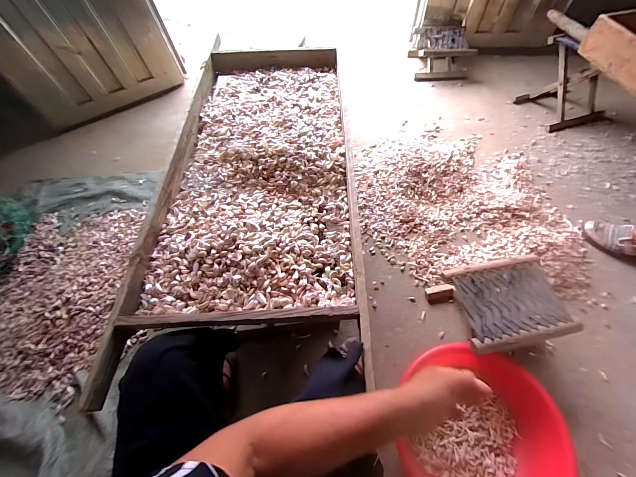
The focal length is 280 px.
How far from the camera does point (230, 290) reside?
1.925 ft

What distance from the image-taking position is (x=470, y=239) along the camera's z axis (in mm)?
1025

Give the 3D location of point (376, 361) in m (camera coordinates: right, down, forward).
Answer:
(0.175, 0.371, 0.834)

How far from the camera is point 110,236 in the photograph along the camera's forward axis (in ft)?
3.44

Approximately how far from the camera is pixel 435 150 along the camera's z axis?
1.16 meters

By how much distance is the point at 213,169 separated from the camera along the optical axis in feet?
2.59

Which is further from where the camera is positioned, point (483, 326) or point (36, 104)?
point (36, 104)

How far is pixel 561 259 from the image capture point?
0.93 meters

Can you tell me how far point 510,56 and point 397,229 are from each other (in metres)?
1.48

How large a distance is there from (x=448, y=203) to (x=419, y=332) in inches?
20.96

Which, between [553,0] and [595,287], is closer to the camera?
[595,287]

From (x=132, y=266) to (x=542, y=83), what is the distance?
2.06m

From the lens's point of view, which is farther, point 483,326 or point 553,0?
point 553,0

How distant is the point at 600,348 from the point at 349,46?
74.46 inches

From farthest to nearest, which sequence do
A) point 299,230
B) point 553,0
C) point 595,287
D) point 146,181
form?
point 553,0 → point 146,181 → point 595,287 → point 299,230

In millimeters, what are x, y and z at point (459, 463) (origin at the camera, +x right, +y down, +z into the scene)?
(356, 568, 695)

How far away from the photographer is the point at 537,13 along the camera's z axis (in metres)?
1.52

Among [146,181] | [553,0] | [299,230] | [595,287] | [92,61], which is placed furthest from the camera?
[553,0]

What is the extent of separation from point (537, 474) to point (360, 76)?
176.3 centimetres

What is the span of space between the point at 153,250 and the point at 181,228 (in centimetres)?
8.1

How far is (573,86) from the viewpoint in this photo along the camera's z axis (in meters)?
1.36

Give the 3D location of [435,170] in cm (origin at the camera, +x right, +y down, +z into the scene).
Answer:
(48.0, -27.8, 112.5)

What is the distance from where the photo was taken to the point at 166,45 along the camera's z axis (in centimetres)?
152.0
